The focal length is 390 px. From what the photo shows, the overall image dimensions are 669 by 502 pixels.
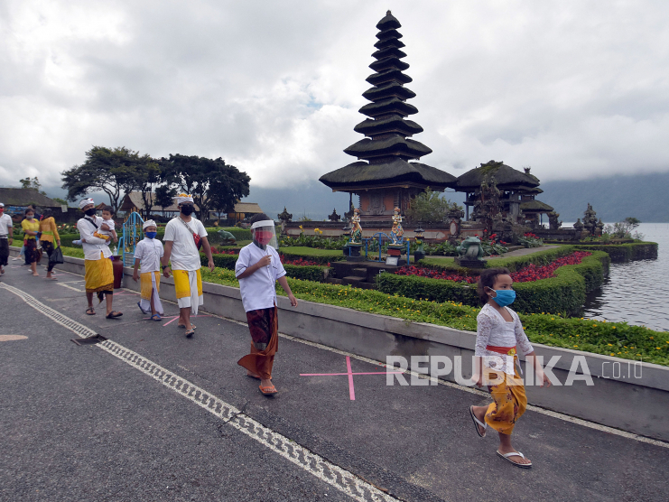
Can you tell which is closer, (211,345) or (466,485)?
(466,485)

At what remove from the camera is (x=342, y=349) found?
19.3 feet

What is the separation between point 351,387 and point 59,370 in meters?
3.64

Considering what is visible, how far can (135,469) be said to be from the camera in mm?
2979

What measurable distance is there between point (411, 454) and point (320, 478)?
0.82 meters

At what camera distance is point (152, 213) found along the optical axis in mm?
67878

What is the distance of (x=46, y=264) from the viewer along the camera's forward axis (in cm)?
1642

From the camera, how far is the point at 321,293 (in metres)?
7.51

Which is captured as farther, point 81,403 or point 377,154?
point 377,154

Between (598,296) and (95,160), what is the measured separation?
53003 millimetres

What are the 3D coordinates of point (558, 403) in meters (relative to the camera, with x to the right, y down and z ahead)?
(2.35, 1.60, 4.07)

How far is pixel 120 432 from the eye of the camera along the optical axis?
11.5ft

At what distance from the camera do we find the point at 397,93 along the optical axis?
34.0 metres

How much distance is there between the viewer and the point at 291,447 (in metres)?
3.35

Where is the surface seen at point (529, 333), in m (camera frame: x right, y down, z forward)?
(2.40, 1.02, 4.78)

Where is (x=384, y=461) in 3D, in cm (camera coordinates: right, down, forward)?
(41, 172, 318)

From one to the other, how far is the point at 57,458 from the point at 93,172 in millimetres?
53256

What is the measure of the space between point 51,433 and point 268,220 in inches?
111

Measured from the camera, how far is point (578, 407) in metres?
3.95

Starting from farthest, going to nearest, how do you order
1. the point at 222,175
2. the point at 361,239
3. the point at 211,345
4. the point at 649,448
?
the point at 222,175 > the point at 361,239 > the point at 211,345 > the point at 649,448

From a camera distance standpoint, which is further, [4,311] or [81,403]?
[4,311]

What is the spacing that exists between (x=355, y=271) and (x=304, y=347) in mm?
6094

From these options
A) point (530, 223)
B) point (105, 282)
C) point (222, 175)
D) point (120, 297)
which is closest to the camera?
point (105, 282)
